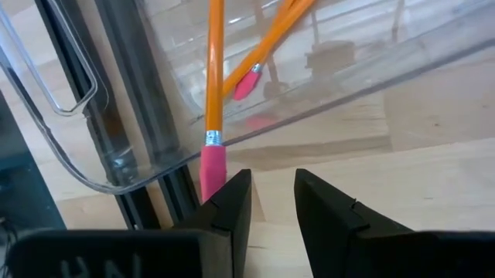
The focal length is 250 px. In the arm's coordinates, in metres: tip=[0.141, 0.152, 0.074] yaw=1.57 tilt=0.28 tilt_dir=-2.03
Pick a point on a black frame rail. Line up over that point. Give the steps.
Black frame rail: pixel (147, 116)
Spot straight below the gripper: (292, 140)
Offset right in the picture ≈ -0.117 m
Offset up in the picture ≈ 0.019 m
Picture right, in the arm's axes = (cos(yaw), sin(yaw)) = (cos(1.57), sin(1.57)) = (0.001, 1.000)
Picture up, in the arm's axes = (-sin(yaw), cos(yaw)) = (-1.000, 0.001)
Move = offset right × picture right + offset up × picture up = -0.117 × (0.001, 1.000) + 0.019 × (-1.000, 0.001) = (-0.019, -0.117) m
Goal = tip + move = (0.141, 0.152) + (-0.019, -0.117) = (0.122, 0.035) m
Distance to move = √((-0.019)² + (-0.117)²) = 0.119 m
Lined up to begin with (within 0.02 m)? 0.119 ≥ 0.02, so no
